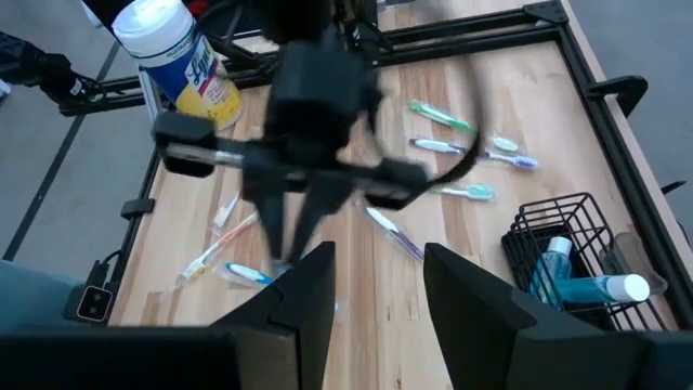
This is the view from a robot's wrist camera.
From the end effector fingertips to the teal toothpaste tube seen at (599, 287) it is 32.2 centimetres.
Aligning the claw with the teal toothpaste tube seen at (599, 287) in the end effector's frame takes 22.6 centimetres to the right and 14.0 centimetres down.
